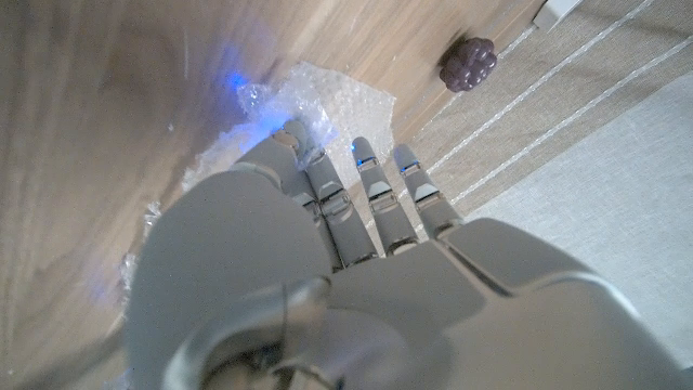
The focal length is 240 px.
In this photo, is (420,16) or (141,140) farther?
(420,16)

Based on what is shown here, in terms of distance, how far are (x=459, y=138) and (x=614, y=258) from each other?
45.4 centimetres

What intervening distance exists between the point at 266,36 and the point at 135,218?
14.2cm

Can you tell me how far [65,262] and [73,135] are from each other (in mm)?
103

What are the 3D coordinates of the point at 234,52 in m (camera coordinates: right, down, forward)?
(-0.053, -0.068, 0.120)

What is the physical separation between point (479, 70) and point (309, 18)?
11.22 inches

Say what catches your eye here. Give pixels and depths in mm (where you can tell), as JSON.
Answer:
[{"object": "ball", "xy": [467, 63], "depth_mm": 319}, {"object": "bubble wrap", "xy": [324, 96]}]

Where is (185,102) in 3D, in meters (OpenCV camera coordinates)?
(-0.080, -0.047, 0.124)

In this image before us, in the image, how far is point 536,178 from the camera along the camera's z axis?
0.624 m

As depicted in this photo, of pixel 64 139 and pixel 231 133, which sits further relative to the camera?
pixel 231 133

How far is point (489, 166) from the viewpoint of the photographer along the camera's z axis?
0.658m

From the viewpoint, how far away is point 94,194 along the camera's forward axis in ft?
0.423

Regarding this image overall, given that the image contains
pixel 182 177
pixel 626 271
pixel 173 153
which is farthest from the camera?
pixel 626 271

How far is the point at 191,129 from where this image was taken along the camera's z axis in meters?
0.139

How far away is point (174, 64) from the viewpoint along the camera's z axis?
106 mm

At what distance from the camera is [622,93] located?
0.541 metres

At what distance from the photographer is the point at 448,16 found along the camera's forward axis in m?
0.253

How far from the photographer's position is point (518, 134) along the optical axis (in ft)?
2.047
